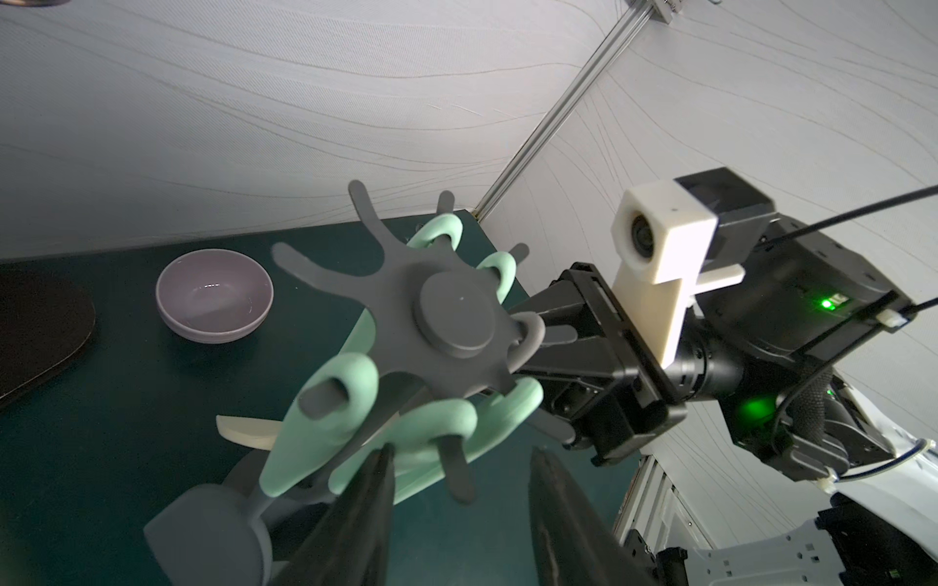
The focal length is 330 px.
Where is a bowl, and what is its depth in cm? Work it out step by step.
Position in the image: (213, 285)
Endpoints: (214, 248), (214, 343)
Span in the image = 343 − 248 = 95 px
Real span ≈ 11.8 cm
Distance from the camera = focal length × real span / span in the image = 330 × 11.8 / 95 = 41.0 cm
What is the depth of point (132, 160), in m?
0.343
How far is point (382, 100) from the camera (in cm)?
48.1
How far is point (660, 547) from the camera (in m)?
0.646
